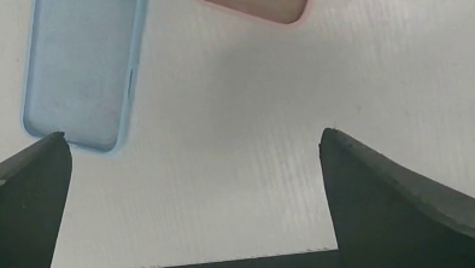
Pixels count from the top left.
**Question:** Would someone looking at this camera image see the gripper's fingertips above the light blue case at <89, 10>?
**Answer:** no

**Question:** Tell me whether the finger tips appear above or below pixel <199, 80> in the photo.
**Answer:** below

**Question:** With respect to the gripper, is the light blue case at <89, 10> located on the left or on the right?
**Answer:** left

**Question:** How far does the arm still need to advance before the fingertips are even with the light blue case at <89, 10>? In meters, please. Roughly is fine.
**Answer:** 0.16

